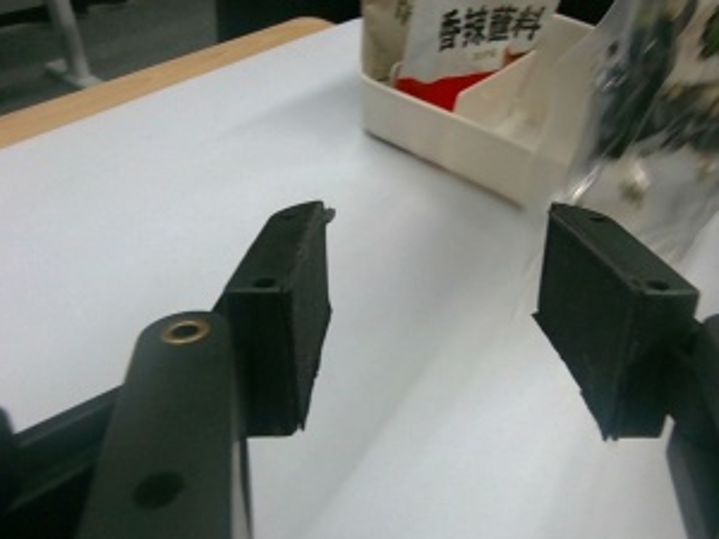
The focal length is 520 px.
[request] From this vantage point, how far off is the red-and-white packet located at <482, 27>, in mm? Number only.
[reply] 368
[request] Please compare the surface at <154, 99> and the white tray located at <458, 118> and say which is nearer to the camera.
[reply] white tray located at <458, 118>
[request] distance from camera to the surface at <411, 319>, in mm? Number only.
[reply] 286
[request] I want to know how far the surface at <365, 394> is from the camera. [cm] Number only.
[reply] 25
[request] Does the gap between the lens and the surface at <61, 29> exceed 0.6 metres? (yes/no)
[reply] Yes.
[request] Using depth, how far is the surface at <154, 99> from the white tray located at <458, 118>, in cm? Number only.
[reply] 25
